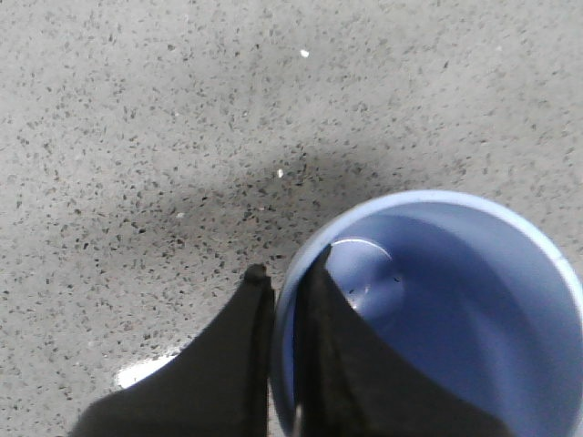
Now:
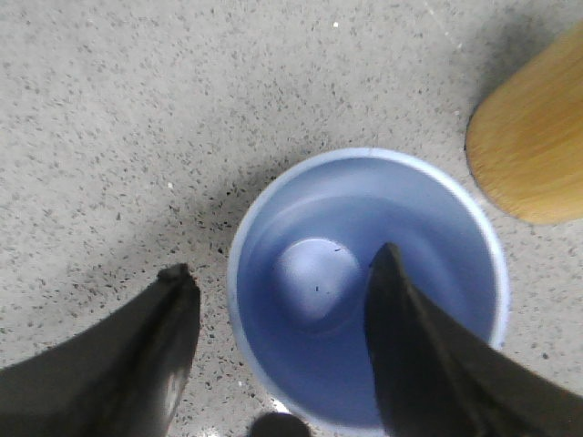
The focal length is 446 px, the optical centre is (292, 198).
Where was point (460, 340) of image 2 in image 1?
on the gripper
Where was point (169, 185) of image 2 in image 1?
[498, 49]
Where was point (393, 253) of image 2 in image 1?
on the gripper
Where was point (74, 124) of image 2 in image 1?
out of view
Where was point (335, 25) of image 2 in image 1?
out of view
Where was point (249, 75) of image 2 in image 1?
out of view
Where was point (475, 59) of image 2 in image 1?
out of view
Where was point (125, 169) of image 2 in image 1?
[459, 22]
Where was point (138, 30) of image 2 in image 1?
out of view
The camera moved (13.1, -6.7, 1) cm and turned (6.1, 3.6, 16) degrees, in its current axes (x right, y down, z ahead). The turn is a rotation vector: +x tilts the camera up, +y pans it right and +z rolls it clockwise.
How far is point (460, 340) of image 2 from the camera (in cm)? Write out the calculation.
Same point in image 1: it moves with the camera, so can't triangulate
Depth by eye ~ 8.3 cm
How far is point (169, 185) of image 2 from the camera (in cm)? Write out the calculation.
Same point in image 1: (498, 49)
Lens distortion: small
Without the rotation = (498, 49) rotated by (-6.1, -3.6, -16) degrees = (420, 59)
Parallax in x = 420 - 169 = 251 px
Pixels from centre = 420 - 292 = 128 px
Depth = (focal length * move right - pixels from centre * move ahead) / parallax = (446 * 13.1 - 128 * 1) / 251 = (5842.6 - 128) / 251 = 5714.6 / 251 = 22.8 cm
